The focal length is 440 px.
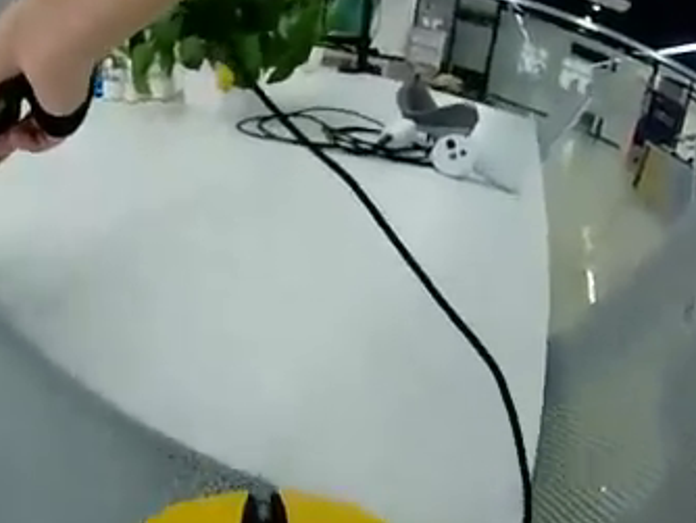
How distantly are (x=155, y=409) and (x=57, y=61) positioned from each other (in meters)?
0.170

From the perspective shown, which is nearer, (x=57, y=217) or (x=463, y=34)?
(x=57, y=217)

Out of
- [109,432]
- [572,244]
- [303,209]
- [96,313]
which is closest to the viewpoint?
[109,432]

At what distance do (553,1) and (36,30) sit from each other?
24.053 feet

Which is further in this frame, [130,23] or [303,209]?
[303,209]

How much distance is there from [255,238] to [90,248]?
13.0 cm

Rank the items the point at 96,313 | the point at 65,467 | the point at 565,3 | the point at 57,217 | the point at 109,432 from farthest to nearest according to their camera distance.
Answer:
1. the point at 565,3
2. the point at 57,217
3. the point at 96,313
4. the point at 109,432
5. the point at 65,467

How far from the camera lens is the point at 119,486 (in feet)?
0.453

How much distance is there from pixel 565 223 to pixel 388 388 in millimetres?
3275

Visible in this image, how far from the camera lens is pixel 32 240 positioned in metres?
0.282

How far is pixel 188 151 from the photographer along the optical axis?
510mm

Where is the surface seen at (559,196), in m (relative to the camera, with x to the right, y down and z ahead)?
(1.910, -0.592, 3.608)

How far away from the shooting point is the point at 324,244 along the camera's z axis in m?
0.358

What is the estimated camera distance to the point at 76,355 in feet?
0.646

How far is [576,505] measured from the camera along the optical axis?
0.576 ft

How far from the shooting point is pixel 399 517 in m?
0.165

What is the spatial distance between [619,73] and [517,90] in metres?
1.698

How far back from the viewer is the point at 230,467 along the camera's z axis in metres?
0.166

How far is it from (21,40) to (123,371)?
0.570 ft

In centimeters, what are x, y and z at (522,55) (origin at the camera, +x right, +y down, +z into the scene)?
(277.4, -316.4, 590.8)

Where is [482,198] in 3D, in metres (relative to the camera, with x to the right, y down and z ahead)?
(0.176, -0.082, 0.554)

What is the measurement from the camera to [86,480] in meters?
0.135
